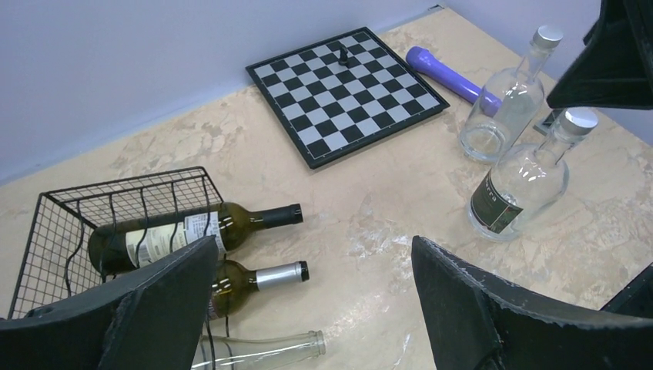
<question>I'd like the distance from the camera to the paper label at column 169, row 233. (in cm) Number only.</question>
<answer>44.6</answer>
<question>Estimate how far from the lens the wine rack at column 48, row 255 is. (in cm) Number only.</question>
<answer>51.6</answer>
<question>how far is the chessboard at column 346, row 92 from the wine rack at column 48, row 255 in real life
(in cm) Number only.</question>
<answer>59.1</answer>
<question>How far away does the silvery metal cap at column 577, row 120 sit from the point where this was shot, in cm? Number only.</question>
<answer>34.9</answer>
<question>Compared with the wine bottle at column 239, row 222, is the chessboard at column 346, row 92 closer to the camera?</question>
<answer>Nope</answer>
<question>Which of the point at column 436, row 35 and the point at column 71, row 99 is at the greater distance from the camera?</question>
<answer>point at column 436, row 35</answer>
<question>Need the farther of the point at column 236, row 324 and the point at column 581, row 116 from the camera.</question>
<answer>point at column 236, row 324</answer>
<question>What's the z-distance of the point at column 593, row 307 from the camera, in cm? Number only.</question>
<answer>47.9</answer>
